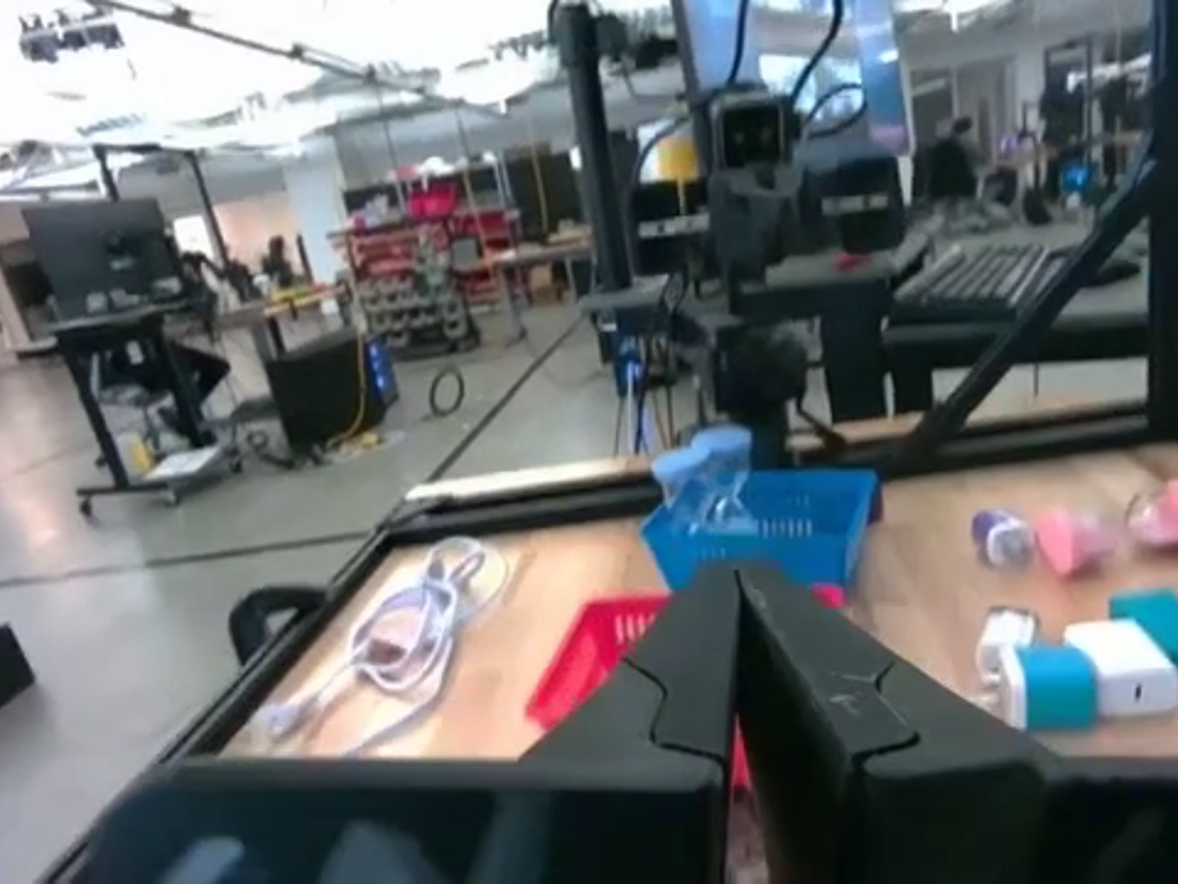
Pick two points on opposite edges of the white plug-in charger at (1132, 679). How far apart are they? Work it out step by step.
Actual size ≈ 4.7 cm
Edge pixels: (1104, 623), (1149, 713)
Apparent size = √((1149 − 1104)² + (713 − 623)²) = 101 px
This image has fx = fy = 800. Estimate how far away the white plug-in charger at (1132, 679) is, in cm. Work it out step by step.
Distance from the camera = focal length × actual size ÷ apparent size = 800 × 4.7 ÷ 101 = 37.2 cm
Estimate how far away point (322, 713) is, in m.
0.512
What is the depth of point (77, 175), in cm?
452.6
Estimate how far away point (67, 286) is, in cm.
321.4
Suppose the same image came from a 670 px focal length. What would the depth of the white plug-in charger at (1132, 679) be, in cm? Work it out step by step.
Distance from the camera = focal length × actual size ÷ apparent size = 670 × 4.7 ÷ 101 = 31.2 cm
